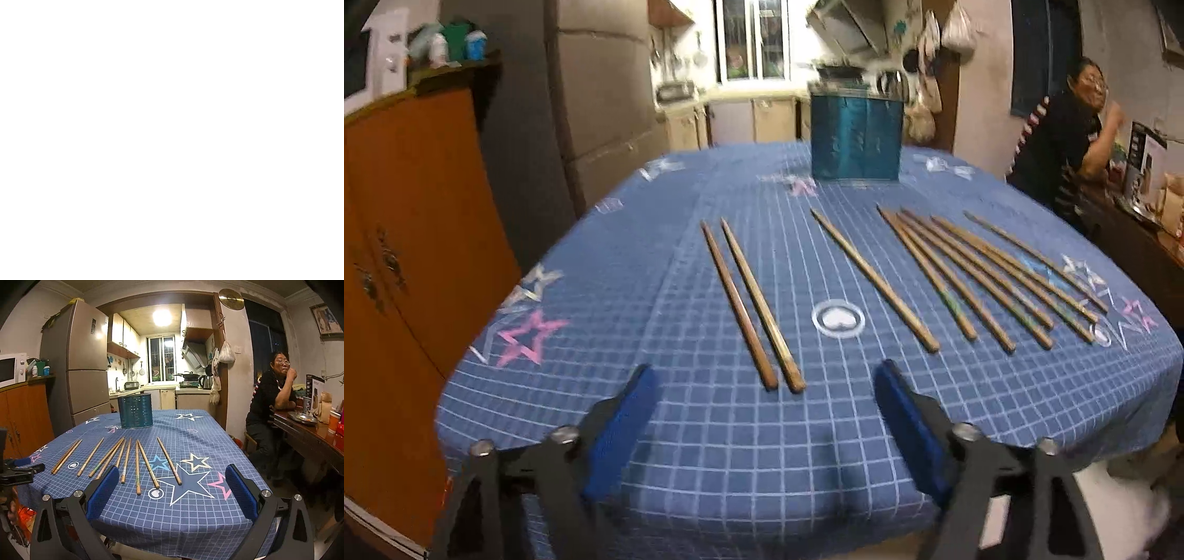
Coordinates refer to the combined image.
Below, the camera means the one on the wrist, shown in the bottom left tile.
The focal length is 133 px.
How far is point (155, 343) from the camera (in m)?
3.140
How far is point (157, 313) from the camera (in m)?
1.838
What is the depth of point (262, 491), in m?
0.061
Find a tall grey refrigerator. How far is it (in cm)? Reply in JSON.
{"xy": [86, 366], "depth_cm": 88.4}
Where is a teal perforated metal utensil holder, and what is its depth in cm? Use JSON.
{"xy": [135, 411], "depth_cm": 53.7}
